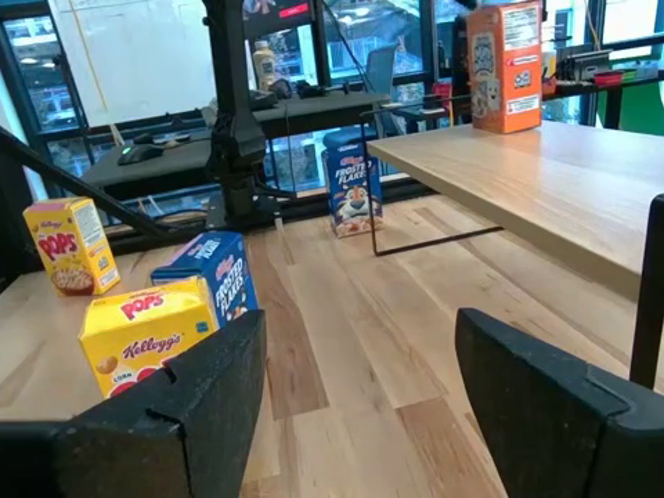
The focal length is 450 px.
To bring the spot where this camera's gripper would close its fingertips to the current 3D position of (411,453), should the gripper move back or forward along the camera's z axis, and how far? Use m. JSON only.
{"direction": "forward", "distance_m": 0.183}

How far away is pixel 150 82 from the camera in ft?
10.43

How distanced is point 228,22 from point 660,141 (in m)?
0.52

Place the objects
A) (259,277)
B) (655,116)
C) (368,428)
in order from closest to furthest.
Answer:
1. (368,428)
2. (259,277)
3. (655,116)

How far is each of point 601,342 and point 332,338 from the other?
0.23m

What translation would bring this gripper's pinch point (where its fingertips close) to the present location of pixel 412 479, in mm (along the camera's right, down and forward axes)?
(41, 123, 166)

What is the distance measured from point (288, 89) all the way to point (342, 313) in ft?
3.83

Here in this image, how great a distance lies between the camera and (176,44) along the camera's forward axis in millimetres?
3104

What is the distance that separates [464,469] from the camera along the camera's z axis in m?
0.28

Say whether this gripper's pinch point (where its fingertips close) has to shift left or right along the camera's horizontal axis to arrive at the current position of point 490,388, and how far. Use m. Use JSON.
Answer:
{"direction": "right", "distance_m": 0.022}

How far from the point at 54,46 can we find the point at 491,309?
3.78 meters

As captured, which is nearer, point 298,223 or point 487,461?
point 487,461

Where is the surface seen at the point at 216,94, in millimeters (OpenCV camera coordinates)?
(-173, -231, 667)

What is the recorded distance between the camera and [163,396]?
2.54 inches

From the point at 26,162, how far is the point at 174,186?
0.42m

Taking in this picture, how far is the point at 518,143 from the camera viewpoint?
41.6 cm

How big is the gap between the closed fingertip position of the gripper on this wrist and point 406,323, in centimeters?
33.5

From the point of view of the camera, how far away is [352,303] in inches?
19.05

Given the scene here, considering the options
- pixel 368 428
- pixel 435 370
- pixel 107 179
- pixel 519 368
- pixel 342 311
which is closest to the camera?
pixel 519 368

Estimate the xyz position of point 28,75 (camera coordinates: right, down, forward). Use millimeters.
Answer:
(-2229, -1274, 3223)

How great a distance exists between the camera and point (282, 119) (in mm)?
1106

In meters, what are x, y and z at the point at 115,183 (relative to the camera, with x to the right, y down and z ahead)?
(-0.508, -0.154, 1.041)

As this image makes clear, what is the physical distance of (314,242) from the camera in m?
0.66

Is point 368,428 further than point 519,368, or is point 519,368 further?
point 368,428

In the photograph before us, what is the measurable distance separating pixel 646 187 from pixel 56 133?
395.9cm

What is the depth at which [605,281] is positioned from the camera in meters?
0.19

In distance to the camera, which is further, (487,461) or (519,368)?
(487,461)
